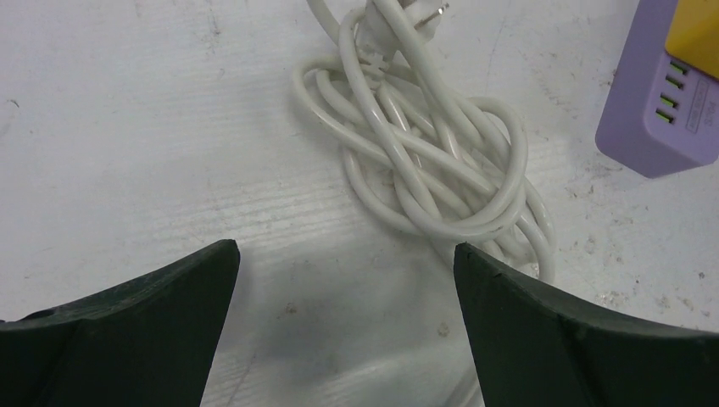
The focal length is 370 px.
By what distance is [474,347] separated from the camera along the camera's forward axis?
0.401 ft

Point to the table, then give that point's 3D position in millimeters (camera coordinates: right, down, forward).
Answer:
(128, 127), at (-109, -38, 174)

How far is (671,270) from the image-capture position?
214 mm

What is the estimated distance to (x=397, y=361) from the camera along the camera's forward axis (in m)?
0.18

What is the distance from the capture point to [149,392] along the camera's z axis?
88 mm

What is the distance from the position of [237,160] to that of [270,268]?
55 millimetres

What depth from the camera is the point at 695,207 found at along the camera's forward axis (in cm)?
22.3

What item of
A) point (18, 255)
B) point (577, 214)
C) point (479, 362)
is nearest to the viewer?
point (479, 362)

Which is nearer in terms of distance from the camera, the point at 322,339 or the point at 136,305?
the point at 136,305

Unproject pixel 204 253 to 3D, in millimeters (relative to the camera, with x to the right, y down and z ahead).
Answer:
(-52, 15, 123)

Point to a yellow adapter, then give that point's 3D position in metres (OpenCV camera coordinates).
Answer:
(696,29), at (0.169, -0.089, 0.182)

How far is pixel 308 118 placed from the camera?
7.45 inches

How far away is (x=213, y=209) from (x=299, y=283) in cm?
5.4

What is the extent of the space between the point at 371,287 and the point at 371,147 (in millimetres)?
69

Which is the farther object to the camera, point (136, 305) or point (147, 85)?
point (147, 85)

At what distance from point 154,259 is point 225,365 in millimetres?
58

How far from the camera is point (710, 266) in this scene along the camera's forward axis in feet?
0.72

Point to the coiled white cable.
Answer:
(442, 170)

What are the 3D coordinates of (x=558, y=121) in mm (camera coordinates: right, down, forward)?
(118, -51, 215)

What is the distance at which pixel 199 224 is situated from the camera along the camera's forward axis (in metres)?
0.17

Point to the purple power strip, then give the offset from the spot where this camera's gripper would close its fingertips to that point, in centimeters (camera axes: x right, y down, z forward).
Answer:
[653, 127], offset (15.9, -5.9, 3.9)
